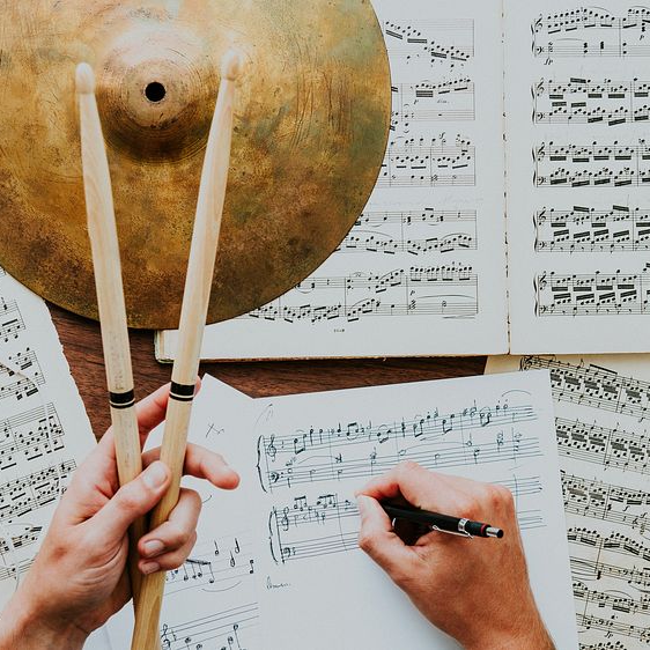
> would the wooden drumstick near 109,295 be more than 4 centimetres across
Nope.
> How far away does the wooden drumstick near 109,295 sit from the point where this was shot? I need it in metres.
Approximately 0.69 metres.
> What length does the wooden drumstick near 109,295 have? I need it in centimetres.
Approximately 33 centimetres.
